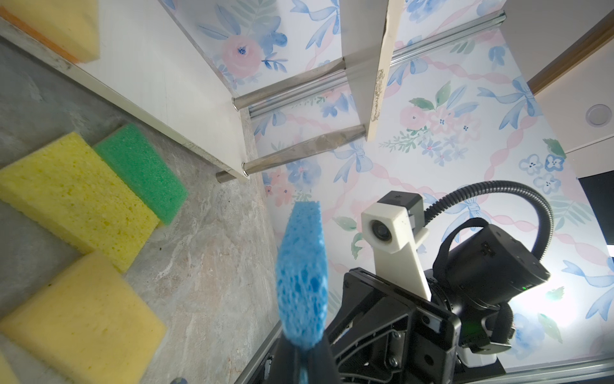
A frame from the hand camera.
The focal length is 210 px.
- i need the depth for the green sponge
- 0.275 meters
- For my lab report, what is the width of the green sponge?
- 0.061 meters
